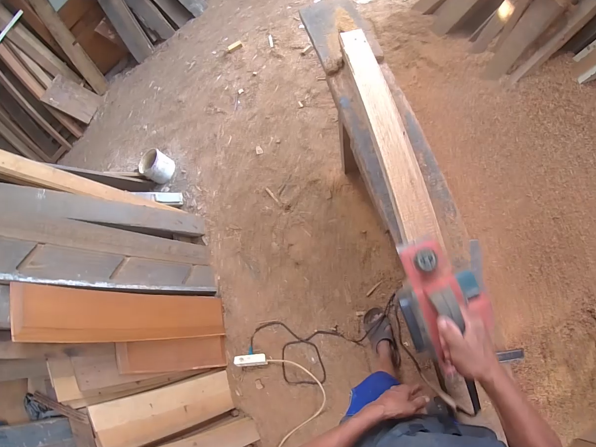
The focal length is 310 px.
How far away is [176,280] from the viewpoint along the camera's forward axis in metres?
1.304

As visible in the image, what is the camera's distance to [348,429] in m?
0.452

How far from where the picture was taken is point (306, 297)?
55.56 inches

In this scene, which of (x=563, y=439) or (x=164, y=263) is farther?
(x=164, y=263)

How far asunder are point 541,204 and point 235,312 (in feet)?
4.583

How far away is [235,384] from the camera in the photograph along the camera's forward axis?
1.355 m

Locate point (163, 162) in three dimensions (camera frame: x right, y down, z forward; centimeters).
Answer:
(-83.8, -38.6, 172.7)

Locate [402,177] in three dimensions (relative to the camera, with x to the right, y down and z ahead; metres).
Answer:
(0.211, -0.097, 0.599)

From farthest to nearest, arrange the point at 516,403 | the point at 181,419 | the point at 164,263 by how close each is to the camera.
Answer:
the point at 164,263 → the point at 181,419 → the point at 516,403

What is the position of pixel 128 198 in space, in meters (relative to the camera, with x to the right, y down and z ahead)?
(-0.824, -0.136, 1.311)

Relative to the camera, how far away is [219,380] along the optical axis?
130.9cm

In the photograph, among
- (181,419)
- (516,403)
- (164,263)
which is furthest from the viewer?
(164,263)

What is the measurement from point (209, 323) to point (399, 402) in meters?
1.121

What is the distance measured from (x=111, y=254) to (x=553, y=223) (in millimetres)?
1520

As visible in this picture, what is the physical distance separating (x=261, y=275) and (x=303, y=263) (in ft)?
0.710

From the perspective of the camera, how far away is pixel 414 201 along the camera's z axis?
58.1 centimetres

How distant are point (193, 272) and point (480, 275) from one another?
4.063ft

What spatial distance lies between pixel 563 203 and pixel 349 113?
0.707m

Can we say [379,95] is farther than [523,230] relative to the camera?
No

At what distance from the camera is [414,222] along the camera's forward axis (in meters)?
0.573

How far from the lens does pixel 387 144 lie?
0.624m

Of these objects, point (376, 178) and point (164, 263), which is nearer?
point (376, 178)

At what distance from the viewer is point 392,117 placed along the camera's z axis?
24.79 inches
